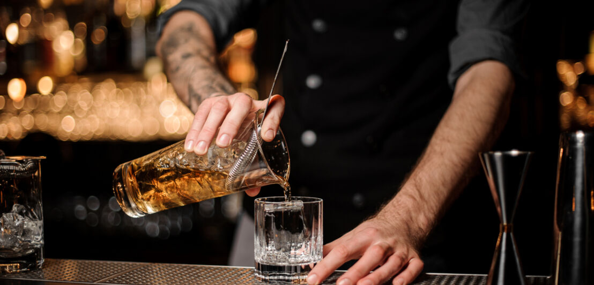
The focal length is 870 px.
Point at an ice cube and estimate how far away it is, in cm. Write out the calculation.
Pixel: (284, 206)
Edge pixels: (264, 208), (302, 204)
Apparent size = √((302 - 264)² + (208 - 204)²) = 38 px
True size ≈ 4.9 cm
Depth = focal length · true size / apparent size = 870 · 4.9 / 38 = 112.2 cm
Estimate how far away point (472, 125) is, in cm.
146.8
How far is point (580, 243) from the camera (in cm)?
101.4
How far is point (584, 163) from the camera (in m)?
1.017
